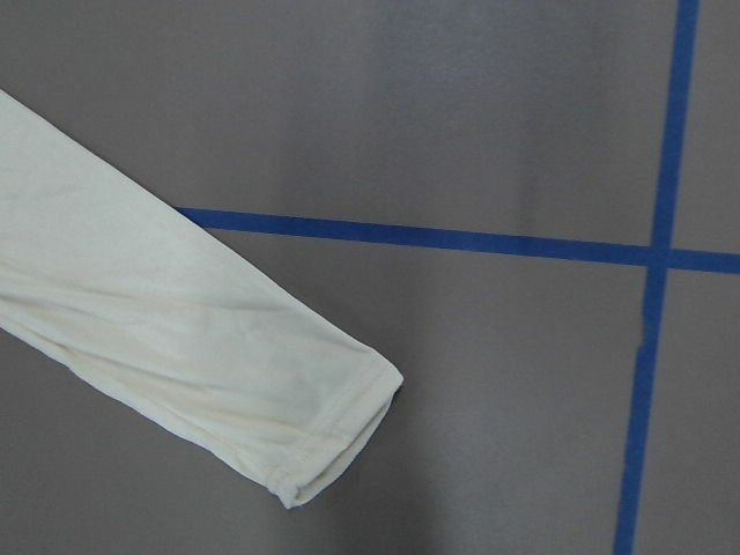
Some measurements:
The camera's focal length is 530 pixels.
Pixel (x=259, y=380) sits 29.8 centimeters from the camera.
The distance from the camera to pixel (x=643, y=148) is 26.9 centimeters.
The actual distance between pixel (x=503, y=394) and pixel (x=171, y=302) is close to 19.0 centimeters.
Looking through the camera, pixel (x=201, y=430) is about 30.5 centimeters away.
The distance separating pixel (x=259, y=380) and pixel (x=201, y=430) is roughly 4.6 centimeters.
